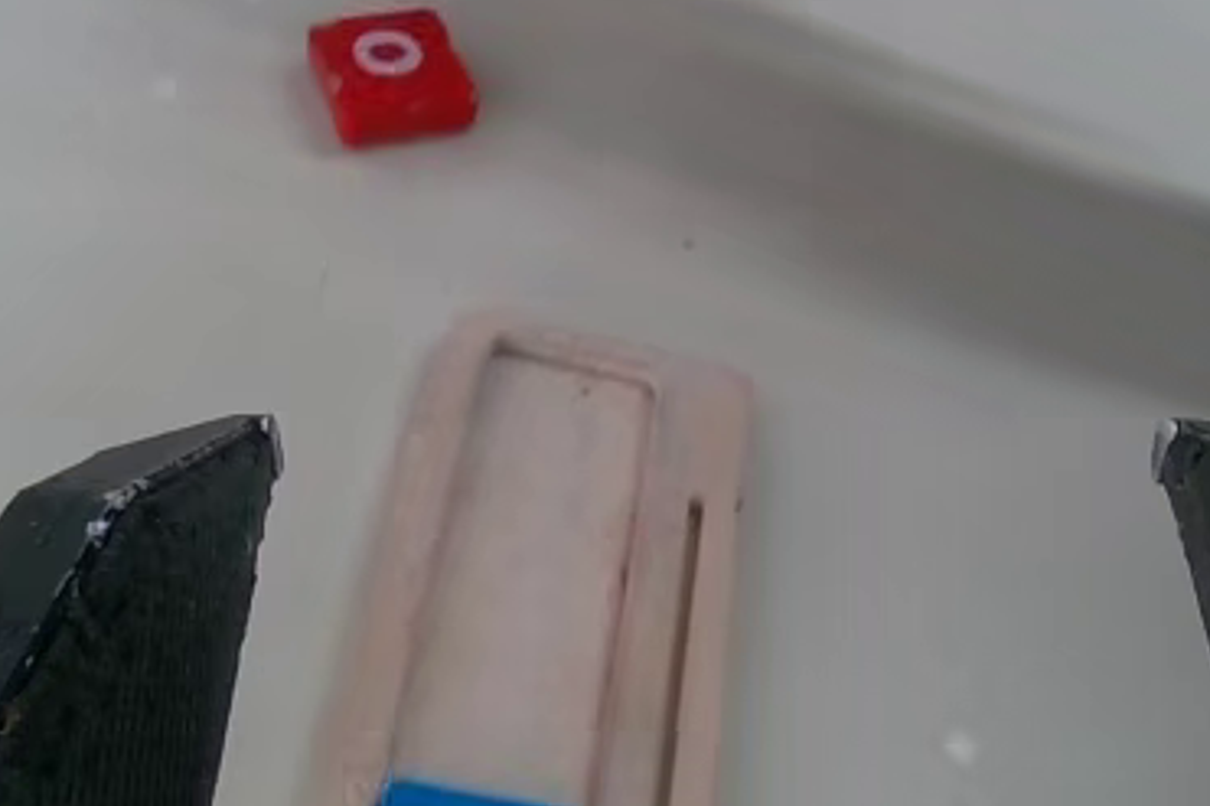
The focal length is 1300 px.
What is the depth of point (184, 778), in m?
0.08
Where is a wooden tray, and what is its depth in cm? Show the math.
Position in the image: (549, 602)
Endpoints: (321, 726), (711, 786)
Size in pixels = sqrt((711 - 321)^2 + (786 - 726)^2) = 395 px
Physical size: about 5.9 cm
Depth = focal length * physical size / size in pixels = 1300 * 5.9 / 395 = 19.4 cm
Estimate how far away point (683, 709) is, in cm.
20.3
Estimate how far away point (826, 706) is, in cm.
21.2
